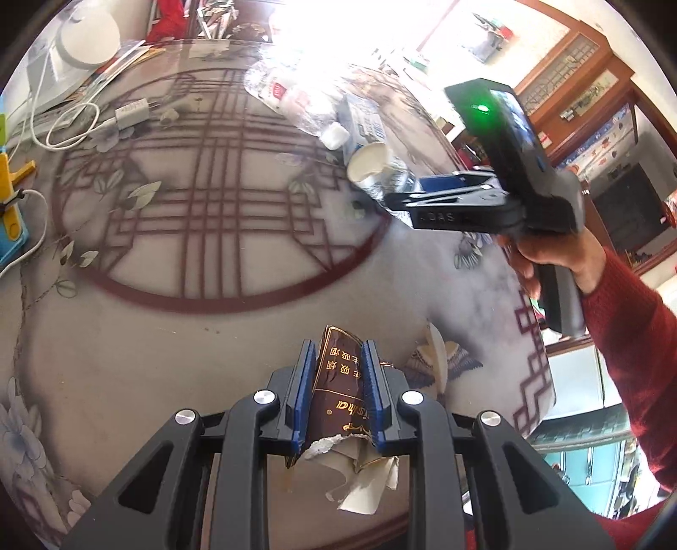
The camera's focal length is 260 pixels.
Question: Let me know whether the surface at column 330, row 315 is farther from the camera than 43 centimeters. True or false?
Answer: false

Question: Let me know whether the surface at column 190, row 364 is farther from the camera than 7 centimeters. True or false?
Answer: true

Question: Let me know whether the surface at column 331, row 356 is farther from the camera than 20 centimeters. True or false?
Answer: false

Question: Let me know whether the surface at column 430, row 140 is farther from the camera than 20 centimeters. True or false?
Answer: true

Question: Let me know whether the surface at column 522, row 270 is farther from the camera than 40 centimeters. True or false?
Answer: false

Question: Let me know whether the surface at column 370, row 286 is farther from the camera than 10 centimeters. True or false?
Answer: true

